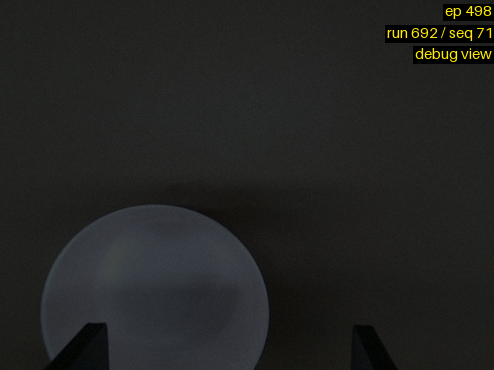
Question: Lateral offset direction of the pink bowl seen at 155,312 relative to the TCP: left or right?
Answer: left

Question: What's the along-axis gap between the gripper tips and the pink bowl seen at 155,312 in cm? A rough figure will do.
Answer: 9 cm

